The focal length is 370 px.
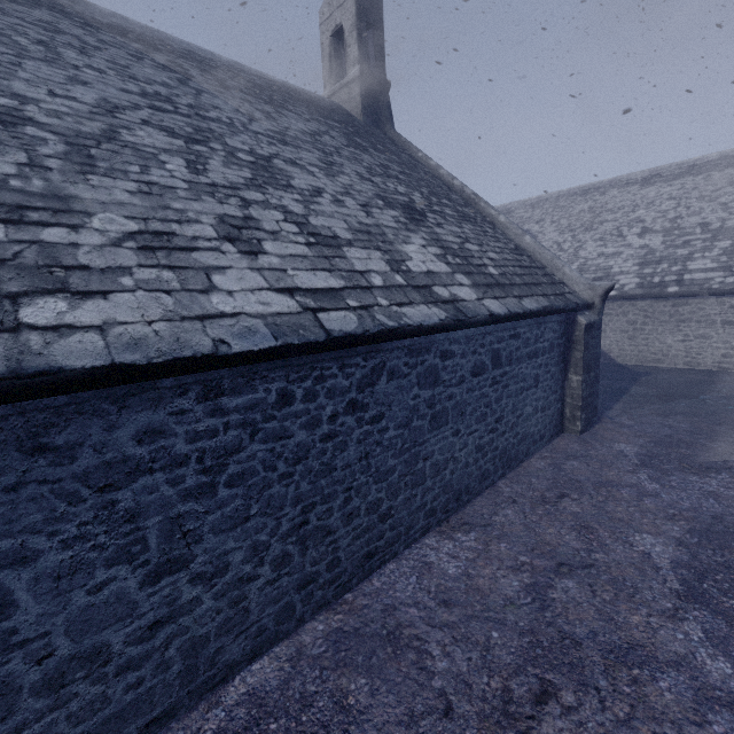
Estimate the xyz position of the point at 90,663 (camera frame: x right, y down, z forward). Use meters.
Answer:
(-1.86, 2.00, 2.47)

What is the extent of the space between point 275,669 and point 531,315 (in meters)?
5.93

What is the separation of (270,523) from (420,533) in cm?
240

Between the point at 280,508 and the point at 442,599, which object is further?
the point at 442,599

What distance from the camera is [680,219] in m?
15.9

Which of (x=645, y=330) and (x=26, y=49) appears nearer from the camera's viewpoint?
(x=26, y=49)

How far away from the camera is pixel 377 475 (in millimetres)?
4250

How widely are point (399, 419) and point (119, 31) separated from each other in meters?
8.89

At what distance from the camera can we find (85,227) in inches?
116

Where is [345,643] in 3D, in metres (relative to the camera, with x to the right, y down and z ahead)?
(-0.20, 2.62, 3.47)

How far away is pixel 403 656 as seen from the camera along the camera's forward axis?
10.9 feet

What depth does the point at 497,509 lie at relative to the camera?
5492mm

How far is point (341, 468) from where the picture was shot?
12.6 ft

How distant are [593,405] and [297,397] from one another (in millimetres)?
7984

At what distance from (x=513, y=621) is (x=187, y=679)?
2.95 metres

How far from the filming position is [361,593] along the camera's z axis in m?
4.06

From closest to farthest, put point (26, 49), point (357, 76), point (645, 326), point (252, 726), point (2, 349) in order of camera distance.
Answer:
1. point (2, 349)
2. point (252, 726)
3. point (26, 49)
4. point (357, 76)
5. point (645, 326)

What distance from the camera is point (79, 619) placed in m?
2.41

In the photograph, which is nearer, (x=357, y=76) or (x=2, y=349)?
(x=2, y=349)

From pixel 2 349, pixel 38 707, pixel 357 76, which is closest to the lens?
pixel 2 349

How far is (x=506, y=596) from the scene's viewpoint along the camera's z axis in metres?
3.90

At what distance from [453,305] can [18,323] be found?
14.2 ft

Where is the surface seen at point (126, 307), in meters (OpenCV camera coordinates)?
(-1.70, -0.42, 2.60)
